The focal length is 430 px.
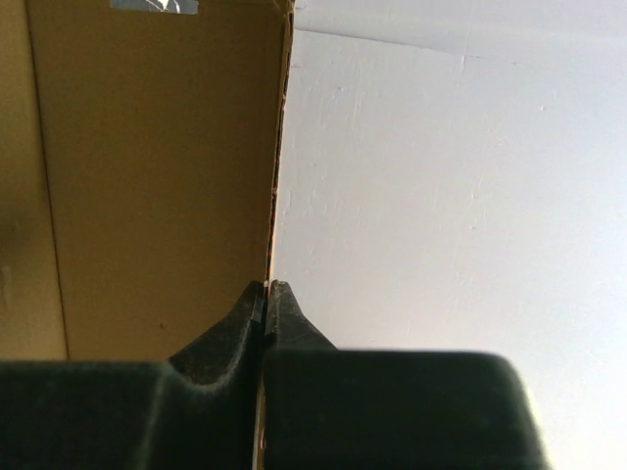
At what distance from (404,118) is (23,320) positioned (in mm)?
482

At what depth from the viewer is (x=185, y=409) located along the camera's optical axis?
1.56 inches

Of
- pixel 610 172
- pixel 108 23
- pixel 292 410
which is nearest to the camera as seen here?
pixel 292 410

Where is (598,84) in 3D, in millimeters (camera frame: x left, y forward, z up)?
(-338, 523, 179)

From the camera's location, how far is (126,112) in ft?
0.481

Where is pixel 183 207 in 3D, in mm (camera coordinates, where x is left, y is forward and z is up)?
(49, 158, 11)

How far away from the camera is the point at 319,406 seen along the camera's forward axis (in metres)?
0.031

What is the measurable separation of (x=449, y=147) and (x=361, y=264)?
189 mm

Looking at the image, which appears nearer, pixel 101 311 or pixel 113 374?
pixel 113 374

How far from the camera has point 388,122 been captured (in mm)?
545

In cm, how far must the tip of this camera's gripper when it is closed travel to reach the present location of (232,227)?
2.8

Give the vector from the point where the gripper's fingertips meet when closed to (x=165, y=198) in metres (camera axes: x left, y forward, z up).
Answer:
(0.039, 0.009, 0.033)

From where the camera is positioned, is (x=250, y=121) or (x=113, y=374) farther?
(x=250, y=121)

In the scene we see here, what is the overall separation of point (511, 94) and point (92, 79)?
0.514m

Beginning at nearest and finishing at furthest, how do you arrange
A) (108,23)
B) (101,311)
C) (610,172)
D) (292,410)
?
(292,410) → (108,23) → (101,311) → (610,172)

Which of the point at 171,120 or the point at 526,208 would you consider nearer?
the point at 171,120

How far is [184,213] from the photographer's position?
0.159m

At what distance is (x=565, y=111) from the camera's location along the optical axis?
1.743 ft

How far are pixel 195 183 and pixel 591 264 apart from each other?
0.584 m

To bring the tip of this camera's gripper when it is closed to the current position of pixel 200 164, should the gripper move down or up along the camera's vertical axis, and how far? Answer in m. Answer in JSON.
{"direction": "up", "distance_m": 0.044}

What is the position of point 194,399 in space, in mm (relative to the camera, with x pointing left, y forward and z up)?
(12, 42, -17)

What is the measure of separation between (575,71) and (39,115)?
22.61 inches

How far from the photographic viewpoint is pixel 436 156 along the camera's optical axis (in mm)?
551

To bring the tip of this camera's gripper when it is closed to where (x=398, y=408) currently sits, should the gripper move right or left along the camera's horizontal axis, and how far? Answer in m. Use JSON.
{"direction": "right", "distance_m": 0.023}

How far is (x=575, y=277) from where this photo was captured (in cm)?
57.6

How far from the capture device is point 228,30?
0.445 feet

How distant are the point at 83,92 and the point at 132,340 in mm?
105
